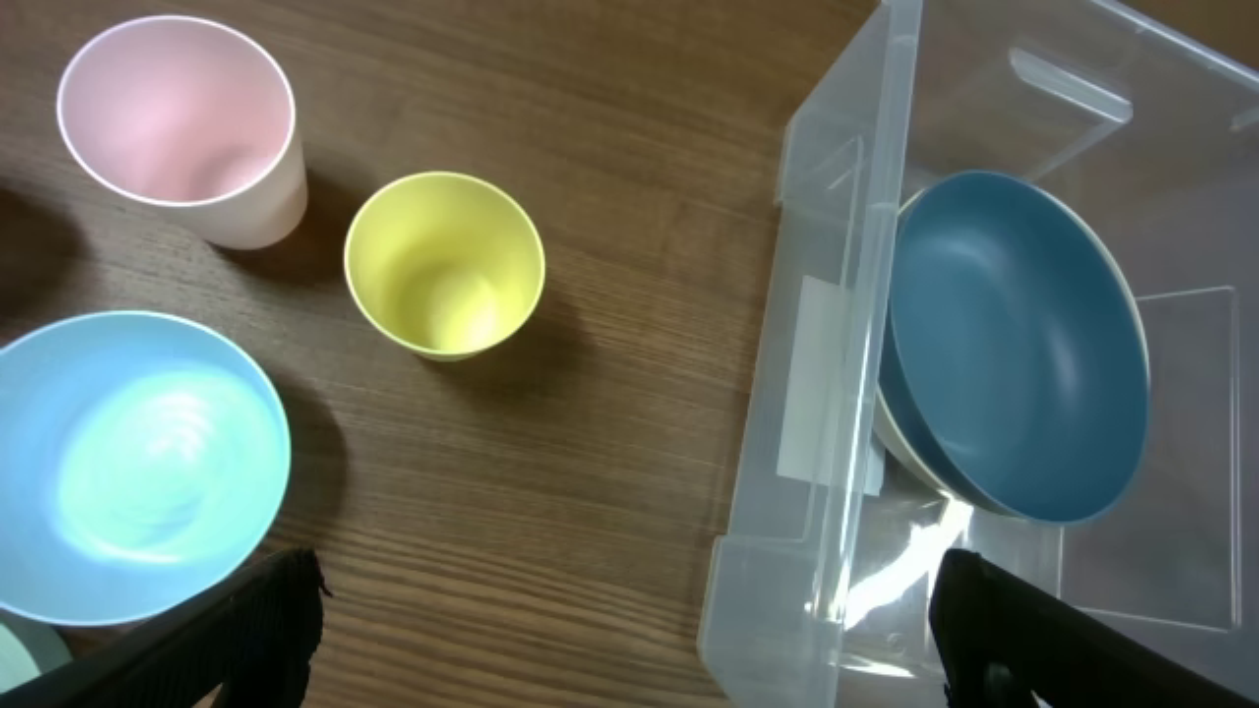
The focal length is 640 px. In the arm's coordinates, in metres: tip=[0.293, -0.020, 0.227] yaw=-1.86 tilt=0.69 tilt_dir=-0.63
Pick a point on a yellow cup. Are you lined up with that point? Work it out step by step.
Yellow cup: pixel (443, 244)
Going straight down, the gripper lands at: (499, 508)
Gap right in the image ~ -0.035 m
Gap up in the image ~ 0.126 m
Image right, in the arm's axes = (cos(yaw), sin(yaw)) = (cos(-1.86), sin(-1.86)) = (-0.285, -0.958)
Image up, in the arm's axes = (-sin(yaw), cos(yaw)) = (0.958, -0.285)
Move = gap right * image right + gap up * image up = -0.035 * (-0.285, -0.958) + 0.126 * (0.958, -0.285) = (0.131, -0.002) m
Target = tip + move = (0.293, -0.020) + (0.131, -0.002) = (0.424, -0.022) m
Distance to move = sqrt(0.131**2 + (-0.002)**2) = 0.131 m
Lined up (within 0.02 m)? 0.131 >= 0.02, so no
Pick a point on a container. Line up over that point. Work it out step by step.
Container: pixel (1059, 95)
Going straight down, the gripper lands at: (499, 508)
Gap right in the image ~ 0.248 m
Gap up in the image ~ 0.201 m
Image right, in the arm's axes = (cos(yaw), sin(yaw)) = (cos(-1.86), sin(-1.86)) = (-0.285, -0.958)
Image up, in the arm's axes = (-sin(yaw), cos(yaw)) = (0.958, -0.285)
Move = gap right * image right + gap up * image up = 0.248 * (-0.285, -0.958) + 0.201 * (0.958, -0.285) = (0.122, -0.295) m
Target = tip + move = (0.293, -0.020) + (0.122, -0.295) = (0.415, -0.315) m
Distance to move = sqrt(0.122**2 + (-0.295)**2) = 0.319 m
Lined up already (within 0.02 m)? 0.319 >= 0.02, so no
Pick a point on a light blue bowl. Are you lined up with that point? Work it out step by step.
Light blue bowl: pixel (142, 412)
Going straight down, the gripper lands at: (499, 508)
Gap right in the image ~ -0.160 m
Gap up in the image ~ 0.041 m
Image right, in the arm's axes = (cos(yaw), sin(yaw)) = (cos(-1.86), sin(-1.86)) = (-0.285, -0.958)
Image up, in the arm's axes = (-sin(yaw), cos(yaw)) = (0.958, -0.285)
Move = gap right * image right + gap up * image up = -0.160 * (-0.285, -0.958) + 0.041 * (0.958, -0.285) = (0.085, 0.142) m
Target = tip + move = (0.293, -0.020) + (0.085, 0.142) = (0.378, 0.122) m
Distance to move = sqrt(0.085**2 + 0.142**2) = 0.165 m
Lined up (within 0.02 m)? 0.165 >= 0.02, so no
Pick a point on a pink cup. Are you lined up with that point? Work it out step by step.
Pink cup: pixel (178, 115)
Going straight down, the gripper lands at: (499, 508)
Gap right in the image ~ -0.151 m
Gap up in the image ~ 0.169 m
Image right, in the arm's axes = (cos(yaw), sin(yaw)) = (cos(-1.86), sin(-1.86)) = (-0.285, -0.958)
Image up, in the arm's axes = (-sin(yaw), cos(yaw)) = (0.958, -0.285)
Move = gap right * image right + gap up * image up = -0.151 * (-0.285, -0.958) + 0.169 * (0.958, -0.285) = (0.205, 0.096) m
Target = tip + move = (0.293, -0.020) + (0.205, 0.096) = (0.498, 0.076) m
Distance to move = sqrt(0.205**2 + 0.096**2) = 0.226 m
Lined up (within 0.02 m)? 0.226 >= 0.02, so no
